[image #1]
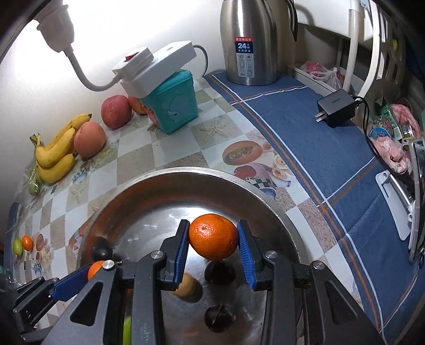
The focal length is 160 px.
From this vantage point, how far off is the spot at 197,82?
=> 13.7 in
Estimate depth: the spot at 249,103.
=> 10.4 in
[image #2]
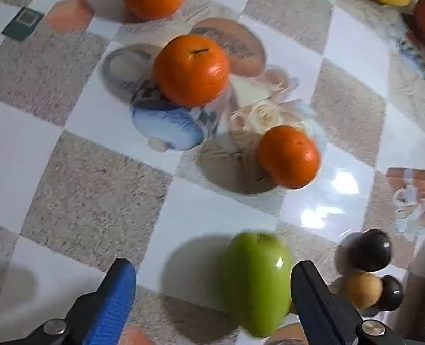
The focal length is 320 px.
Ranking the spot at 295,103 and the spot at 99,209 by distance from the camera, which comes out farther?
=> The spot at 295,103
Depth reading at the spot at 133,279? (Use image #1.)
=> 2.5 in
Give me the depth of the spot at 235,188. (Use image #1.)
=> 5.8 in
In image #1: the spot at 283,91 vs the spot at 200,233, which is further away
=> The spot at 283,91
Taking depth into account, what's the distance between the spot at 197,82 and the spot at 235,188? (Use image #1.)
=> 13.0 in
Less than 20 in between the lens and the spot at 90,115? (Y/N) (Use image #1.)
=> Y
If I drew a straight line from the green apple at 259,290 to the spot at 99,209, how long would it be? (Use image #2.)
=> 3.5 in
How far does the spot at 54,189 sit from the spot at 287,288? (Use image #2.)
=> 5.1 in
